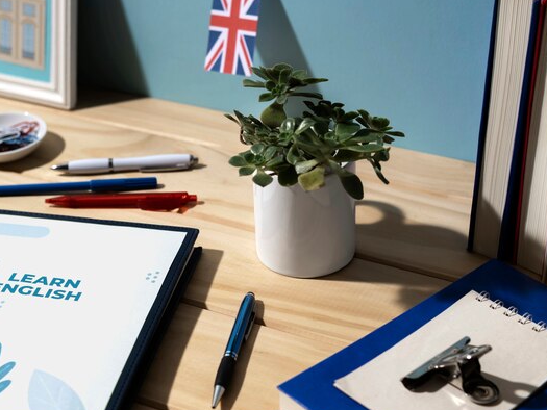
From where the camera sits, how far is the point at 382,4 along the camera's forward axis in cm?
97

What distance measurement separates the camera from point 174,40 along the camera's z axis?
3.70ft

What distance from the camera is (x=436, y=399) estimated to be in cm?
64

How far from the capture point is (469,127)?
3.29 ft

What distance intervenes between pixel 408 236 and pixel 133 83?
51 centimetres

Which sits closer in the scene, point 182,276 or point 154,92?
point 182,276

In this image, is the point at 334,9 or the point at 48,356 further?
the point at 334,9

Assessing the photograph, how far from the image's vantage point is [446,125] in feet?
3.34

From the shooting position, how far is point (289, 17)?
1037 millimetres

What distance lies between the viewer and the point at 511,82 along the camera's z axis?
76 cm

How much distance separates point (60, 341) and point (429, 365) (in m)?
0.32

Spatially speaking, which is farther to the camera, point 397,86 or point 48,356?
point 397,86

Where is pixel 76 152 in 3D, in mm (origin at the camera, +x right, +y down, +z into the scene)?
(-253, -68, 1048)

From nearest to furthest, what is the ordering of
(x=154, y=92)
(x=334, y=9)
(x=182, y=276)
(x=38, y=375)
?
(x=38, y=375) → (x=182, y=276) → (x=334, y=9) → (x=154, y=92)

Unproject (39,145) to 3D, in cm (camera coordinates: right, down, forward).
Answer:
(-30, -8, 105)

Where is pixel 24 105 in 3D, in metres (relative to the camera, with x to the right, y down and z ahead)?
(-0.35, -0.14, 1.16)

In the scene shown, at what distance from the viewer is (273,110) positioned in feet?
2.61

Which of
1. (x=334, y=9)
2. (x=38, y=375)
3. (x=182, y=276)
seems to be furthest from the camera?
(x=334, y=9)

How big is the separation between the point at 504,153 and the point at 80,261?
0.43 meters

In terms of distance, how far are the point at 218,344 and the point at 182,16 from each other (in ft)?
1.76

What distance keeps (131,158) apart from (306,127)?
34 cm

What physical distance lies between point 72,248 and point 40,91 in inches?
15.7

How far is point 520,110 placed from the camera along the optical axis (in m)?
0.77
